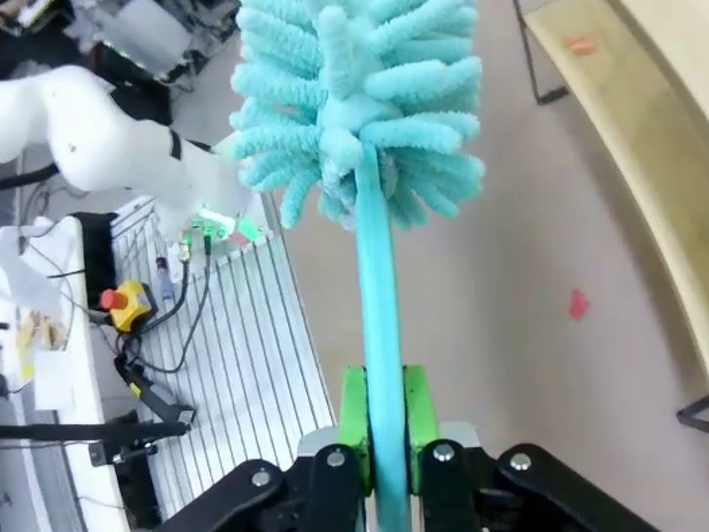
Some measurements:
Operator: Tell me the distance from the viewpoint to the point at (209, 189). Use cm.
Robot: 79.5 cm
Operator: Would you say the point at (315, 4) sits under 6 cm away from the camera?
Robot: no
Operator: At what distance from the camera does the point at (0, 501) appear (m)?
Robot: 0.736 m
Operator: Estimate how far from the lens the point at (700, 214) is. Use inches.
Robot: 11.9 in
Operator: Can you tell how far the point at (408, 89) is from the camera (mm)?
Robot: 139 mm
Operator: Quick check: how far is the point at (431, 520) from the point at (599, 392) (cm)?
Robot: 44.1 cm
